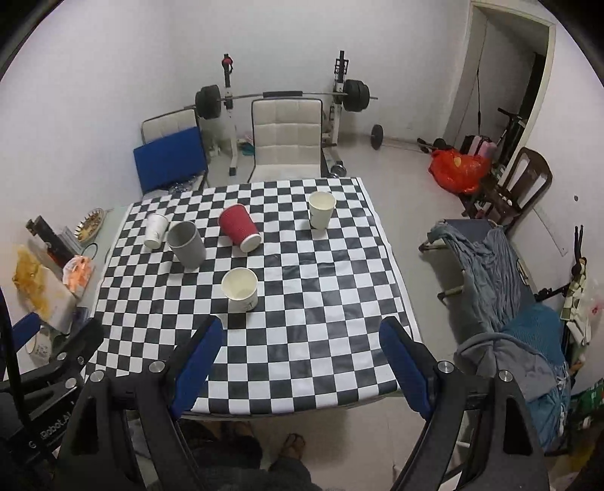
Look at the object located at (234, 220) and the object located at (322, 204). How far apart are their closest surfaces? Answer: about 15.0 cm
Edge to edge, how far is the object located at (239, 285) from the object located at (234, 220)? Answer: about 10.3 cm
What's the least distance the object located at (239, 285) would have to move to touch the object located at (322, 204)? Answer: about 24.1 cm
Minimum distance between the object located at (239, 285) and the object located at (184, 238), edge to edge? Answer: about 13.1 cm
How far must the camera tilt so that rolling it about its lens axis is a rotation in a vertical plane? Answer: about 52 deg
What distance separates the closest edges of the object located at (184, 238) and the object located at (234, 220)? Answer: about 6.4 cm
